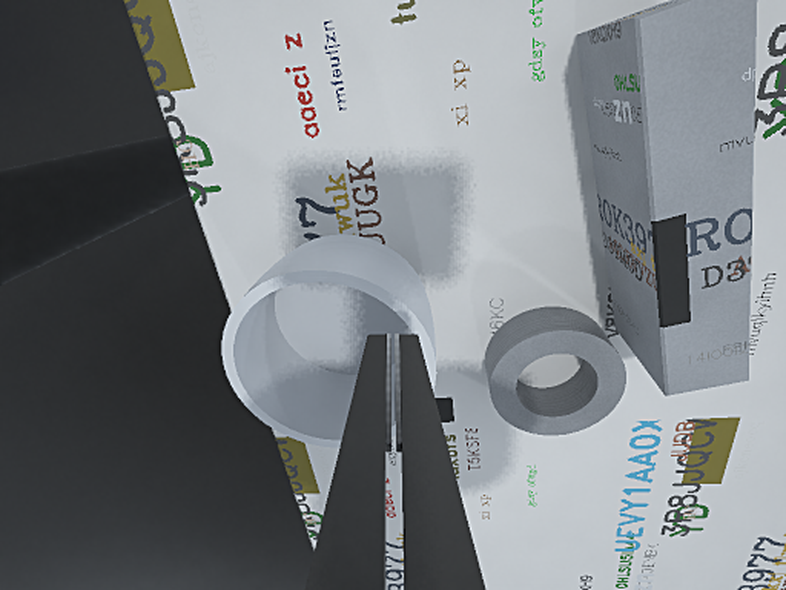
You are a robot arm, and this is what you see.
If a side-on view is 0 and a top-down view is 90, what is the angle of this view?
About 63 degrees
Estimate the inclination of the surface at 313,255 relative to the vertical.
About 2 degrees
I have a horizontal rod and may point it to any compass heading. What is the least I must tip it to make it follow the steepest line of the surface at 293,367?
About 84 degrees
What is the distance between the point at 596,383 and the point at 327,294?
About 115mm
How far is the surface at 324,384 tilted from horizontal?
About 85 degrees
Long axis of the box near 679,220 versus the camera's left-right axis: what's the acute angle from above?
About 71 degrees
